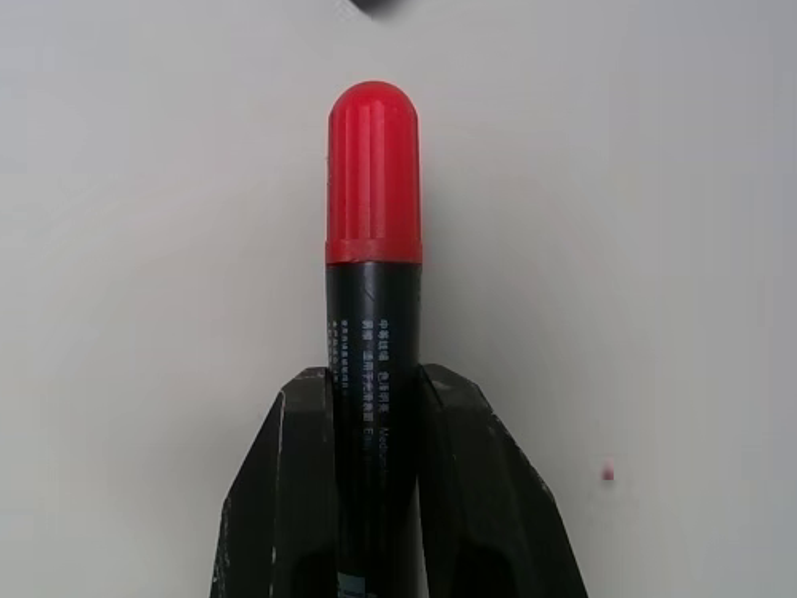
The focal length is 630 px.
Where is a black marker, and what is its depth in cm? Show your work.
Pixel: (373, 179)
Edges: (330, 367), (416, 367)
Size in the image = 416 − 330 = 86 px
True size ≈ 1.6 cm
Distance = focal length × true size / size in the image = 630 × 1.6 / 86 = 11.7 cm
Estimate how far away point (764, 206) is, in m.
0.195
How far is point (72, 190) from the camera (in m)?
0.163
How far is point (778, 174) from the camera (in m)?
0.194
